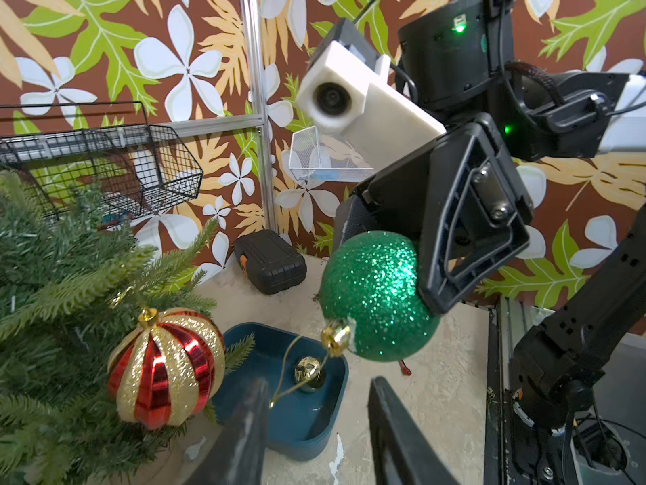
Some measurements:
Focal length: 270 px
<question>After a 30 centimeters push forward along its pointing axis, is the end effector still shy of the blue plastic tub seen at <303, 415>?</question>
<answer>No.</answer>
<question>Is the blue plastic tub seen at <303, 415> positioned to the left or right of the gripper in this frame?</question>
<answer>Left.</answer>
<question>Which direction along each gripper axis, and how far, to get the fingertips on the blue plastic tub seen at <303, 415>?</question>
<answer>Left 2.6 centimeters; down 35.4 centimeters; forward 21.4 centimeters.</answer>
